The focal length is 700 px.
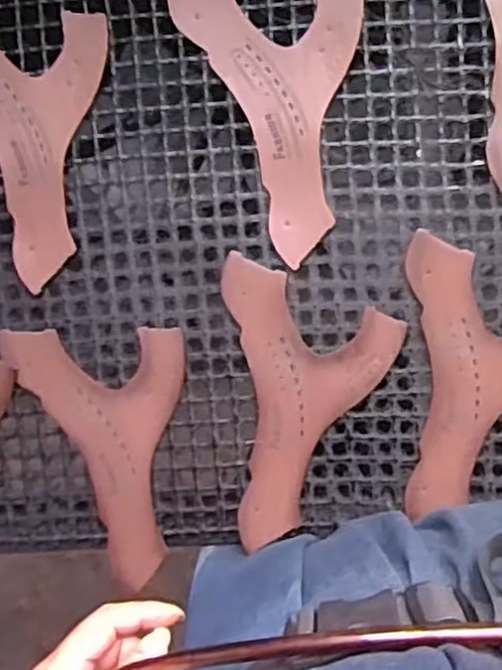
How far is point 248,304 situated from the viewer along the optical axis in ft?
1.763

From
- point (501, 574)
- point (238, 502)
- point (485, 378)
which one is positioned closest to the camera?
point (501, 574)

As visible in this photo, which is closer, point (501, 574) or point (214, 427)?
point (501, 574)

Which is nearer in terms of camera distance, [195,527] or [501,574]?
[501,574]

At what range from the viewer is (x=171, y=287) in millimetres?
553

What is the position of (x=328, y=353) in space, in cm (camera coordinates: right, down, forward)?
(6.1, 1.3, 53.7)

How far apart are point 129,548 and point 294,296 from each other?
0.775 feet

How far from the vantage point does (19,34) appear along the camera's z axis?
0.532 m

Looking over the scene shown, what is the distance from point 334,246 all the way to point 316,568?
22.2cm

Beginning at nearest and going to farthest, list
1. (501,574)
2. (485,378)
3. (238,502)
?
(501,574)
(485,378)
(238,502)

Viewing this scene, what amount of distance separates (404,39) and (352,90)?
5.2 cm

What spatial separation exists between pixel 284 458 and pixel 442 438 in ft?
0.403

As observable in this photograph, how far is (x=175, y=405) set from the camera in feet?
1.850

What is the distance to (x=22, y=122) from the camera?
1.771 ft

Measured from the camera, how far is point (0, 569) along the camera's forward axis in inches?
59.83

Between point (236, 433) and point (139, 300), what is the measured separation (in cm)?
12.7

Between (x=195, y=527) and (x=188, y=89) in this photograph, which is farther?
(x=195, y=527)

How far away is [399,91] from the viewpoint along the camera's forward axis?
0.481m

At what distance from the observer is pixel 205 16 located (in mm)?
500

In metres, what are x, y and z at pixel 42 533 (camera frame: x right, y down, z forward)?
(-0.162, 0.154, 0.616)

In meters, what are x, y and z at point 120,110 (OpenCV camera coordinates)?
(-0.097, -0.171, 0.532)

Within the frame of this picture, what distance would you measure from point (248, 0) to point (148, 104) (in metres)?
0.108

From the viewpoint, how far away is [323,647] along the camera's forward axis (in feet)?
1.068
